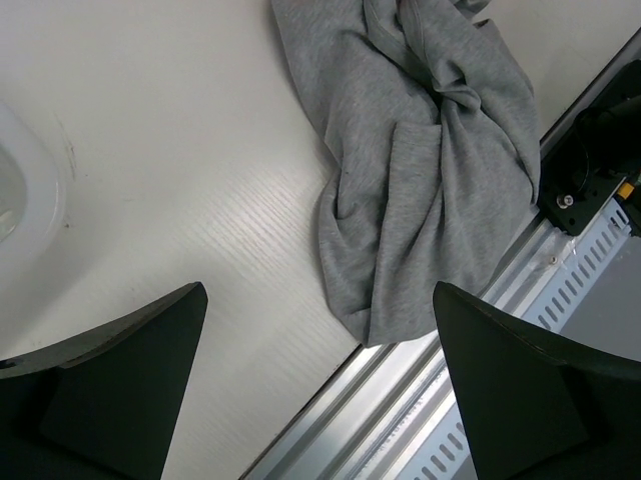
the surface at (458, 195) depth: 28.5 centimeters.
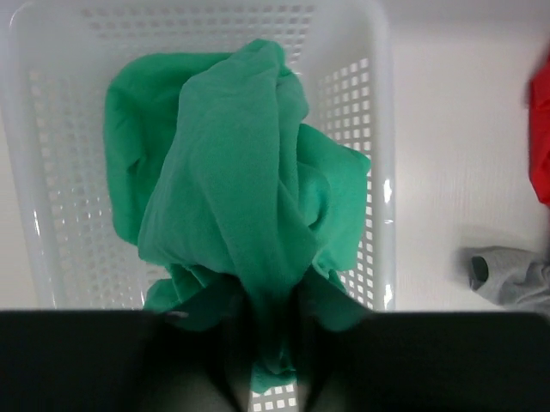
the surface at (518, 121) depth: 37.4 centimeters.
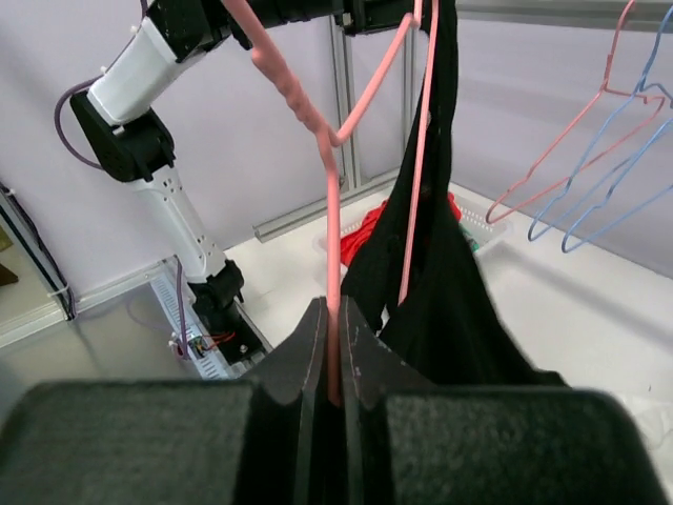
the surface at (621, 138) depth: 80.1 centimeters.
